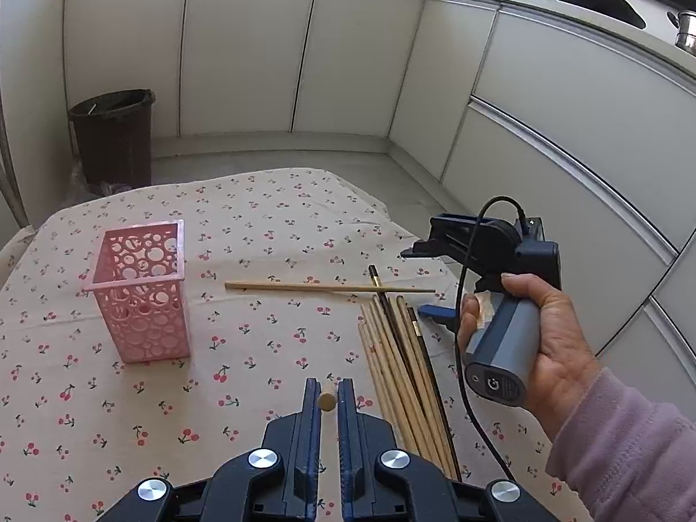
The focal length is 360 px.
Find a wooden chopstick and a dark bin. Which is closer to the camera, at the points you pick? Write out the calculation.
Wooden chopstick: pixel (231, 285), depth ≈ 37.0 cm
Dark bin: pixel (109, 124), depth ≈ 68.2 cm
Compare the depths: 37.0 < 68.2
Answer: wooden chopstick
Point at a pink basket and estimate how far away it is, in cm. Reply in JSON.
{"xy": [138, 282], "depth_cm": 22.3}
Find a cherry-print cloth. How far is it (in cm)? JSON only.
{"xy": [61, 427], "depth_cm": 22.3}
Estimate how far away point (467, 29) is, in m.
0.780
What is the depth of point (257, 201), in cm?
49.0
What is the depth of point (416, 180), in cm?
126.3
